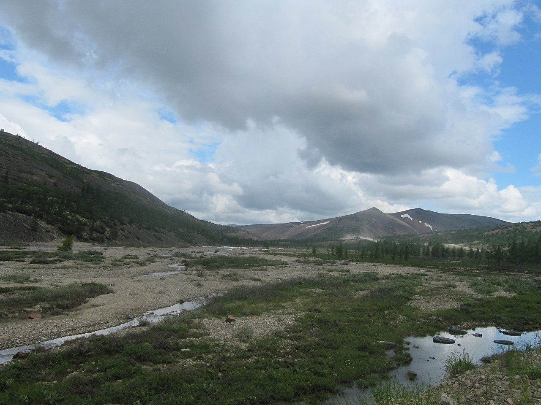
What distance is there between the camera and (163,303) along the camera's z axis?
29.0m

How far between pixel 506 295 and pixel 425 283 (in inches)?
424

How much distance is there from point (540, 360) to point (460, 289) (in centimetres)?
2938

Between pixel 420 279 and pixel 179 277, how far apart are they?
4130cm

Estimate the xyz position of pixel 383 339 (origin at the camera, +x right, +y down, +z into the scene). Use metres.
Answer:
(7.97, 9.67, 20.86)

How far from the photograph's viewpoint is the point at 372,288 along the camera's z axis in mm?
39812

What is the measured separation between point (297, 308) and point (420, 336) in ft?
35.7

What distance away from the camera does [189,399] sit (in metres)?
11.9

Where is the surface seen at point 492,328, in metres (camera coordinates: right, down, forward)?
(18.98, 10.77, 25.33)

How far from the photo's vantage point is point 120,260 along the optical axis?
2299 inches

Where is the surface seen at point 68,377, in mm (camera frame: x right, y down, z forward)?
(-8855, 7705, 12977)

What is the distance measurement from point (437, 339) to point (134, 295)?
2789 cm

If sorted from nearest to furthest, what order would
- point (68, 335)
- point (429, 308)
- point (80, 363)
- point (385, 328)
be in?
1. point (80, 363)
2. point (68, 335)
3. point (385, 328)
4. point (429, 308)

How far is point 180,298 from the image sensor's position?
3197 centimetres

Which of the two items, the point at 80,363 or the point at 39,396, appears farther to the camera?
the point at 80,363

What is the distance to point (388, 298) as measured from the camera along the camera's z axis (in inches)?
1336

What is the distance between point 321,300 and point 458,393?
20.9 meters

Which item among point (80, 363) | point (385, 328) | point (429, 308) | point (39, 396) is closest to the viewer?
point (39, 396)

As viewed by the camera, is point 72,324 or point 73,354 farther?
point 72,324

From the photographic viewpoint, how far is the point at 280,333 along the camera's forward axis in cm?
2066

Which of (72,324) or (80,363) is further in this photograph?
(72,324)

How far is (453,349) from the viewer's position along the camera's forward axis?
19.8 m

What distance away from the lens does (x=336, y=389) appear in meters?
13.9
